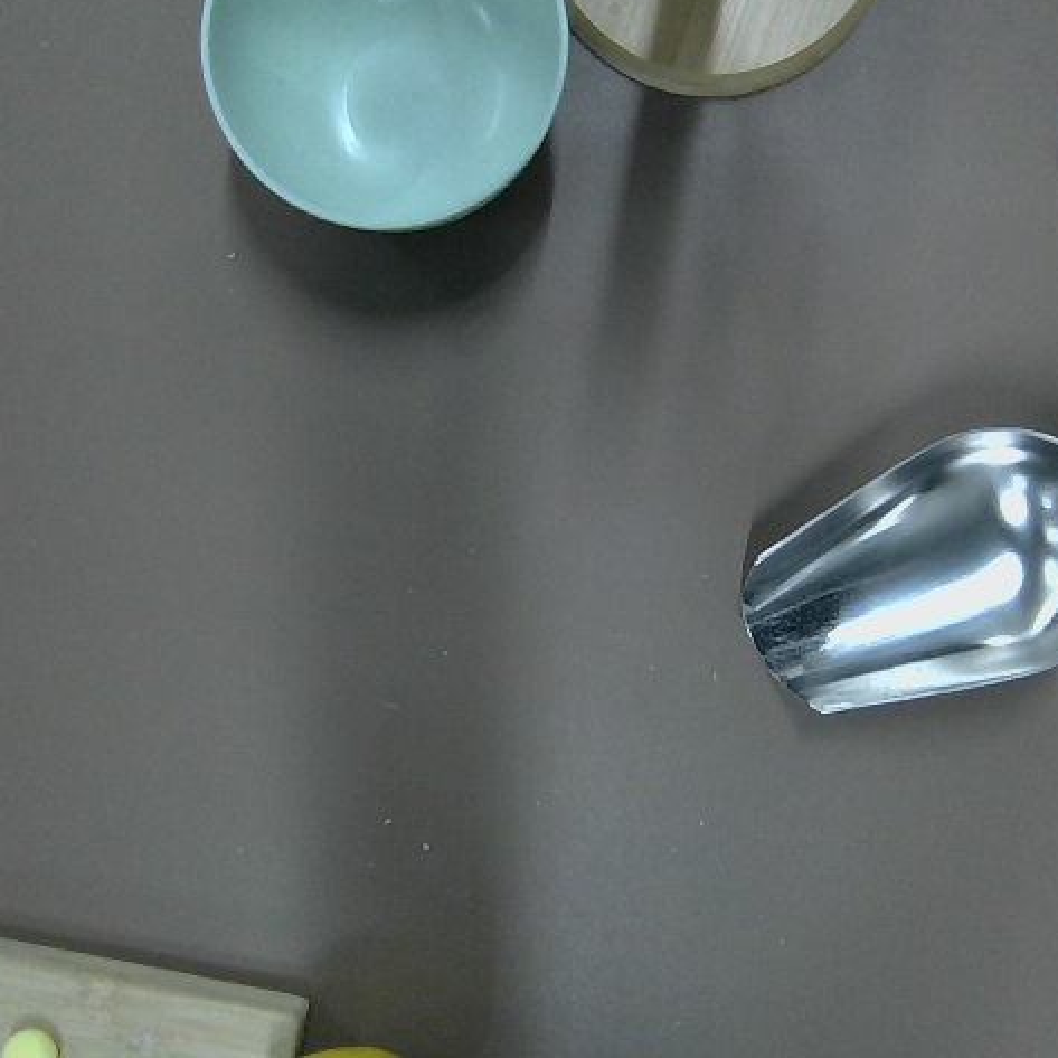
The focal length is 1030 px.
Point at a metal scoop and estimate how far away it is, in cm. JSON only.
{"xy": [976, 564], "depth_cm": 41.0}
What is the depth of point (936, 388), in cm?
43.4
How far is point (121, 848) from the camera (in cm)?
44.4
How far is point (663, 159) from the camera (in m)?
0.43
